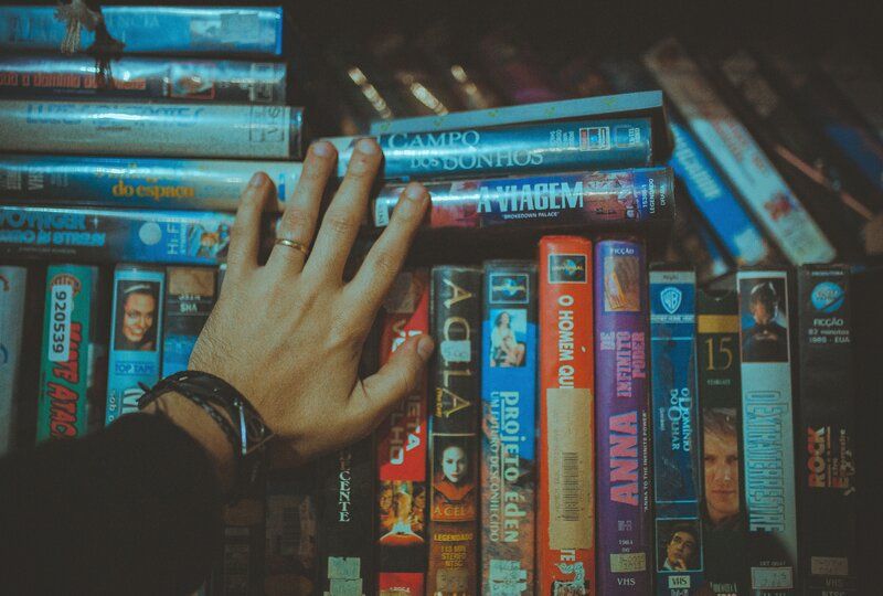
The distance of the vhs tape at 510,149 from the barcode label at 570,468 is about 194 millimeters.
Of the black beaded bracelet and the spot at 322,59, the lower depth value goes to the black beaded bracelet.
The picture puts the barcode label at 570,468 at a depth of 381 millimeters.
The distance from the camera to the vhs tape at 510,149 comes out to 418 millimeters.
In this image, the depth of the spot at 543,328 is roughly 394 millimeters.
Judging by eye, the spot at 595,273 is 396 millimeters from the camera.
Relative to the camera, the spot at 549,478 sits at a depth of 382 millimeters.
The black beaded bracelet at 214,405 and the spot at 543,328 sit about 187 millimeters from each other.
